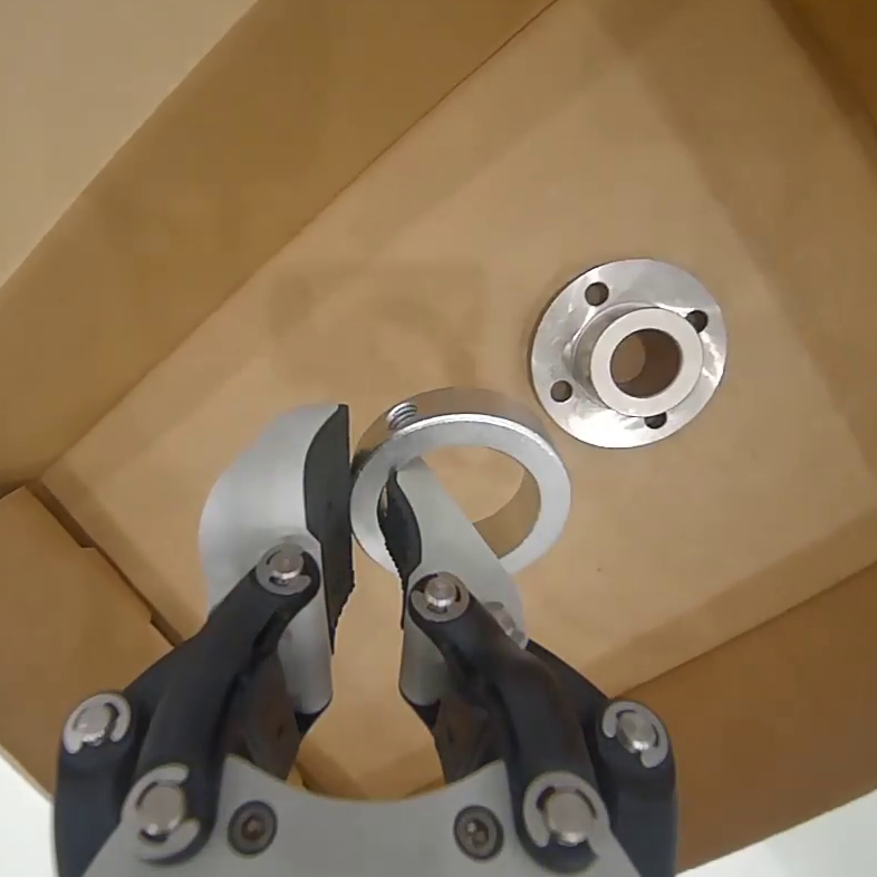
**Question:** Want the silver flange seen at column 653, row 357 farther from the image centre? Push it from which side, left or right?
**Answer:** Left

**Question:** Hooking the silver flange and towing it leftward across the picture would take it which way, away from the centre or toward the centre?
**Answer:** Toward the centre

